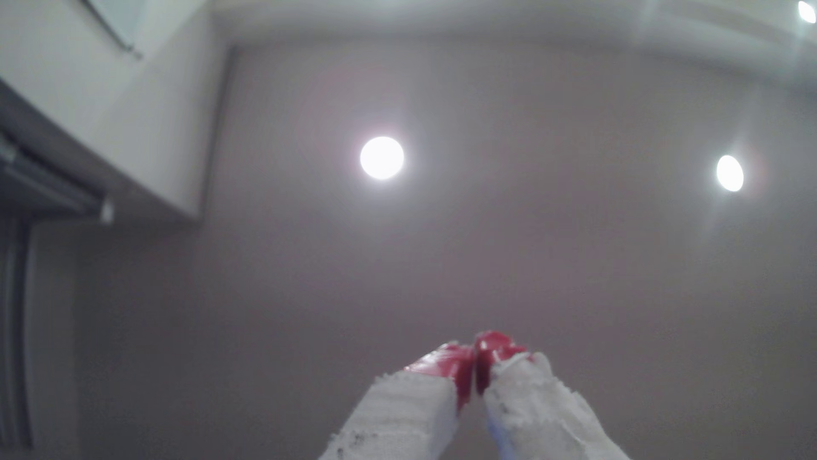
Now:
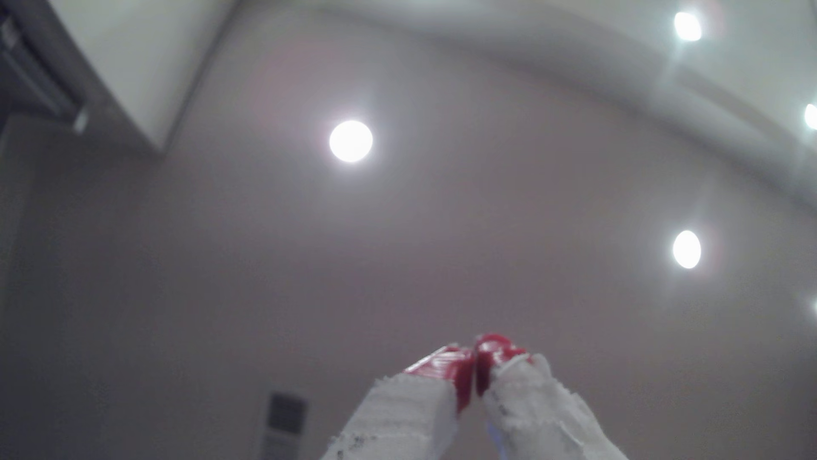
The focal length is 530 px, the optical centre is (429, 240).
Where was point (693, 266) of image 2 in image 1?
[739, 188]
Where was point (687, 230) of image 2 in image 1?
[725, 155]
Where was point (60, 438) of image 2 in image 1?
out of view
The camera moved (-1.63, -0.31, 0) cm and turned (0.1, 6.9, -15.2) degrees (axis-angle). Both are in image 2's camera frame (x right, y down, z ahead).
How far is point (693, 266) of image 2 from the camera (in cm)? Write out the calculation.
In image 1: (739, 188)
Lens distortion: too large to triangulate
Depth: about 100.3 cm
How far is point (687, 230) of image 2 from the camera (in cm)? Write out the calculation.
In image 1: (725, 155)
Lens distortion: too large to triangulate
Depth: about 101.5 cm
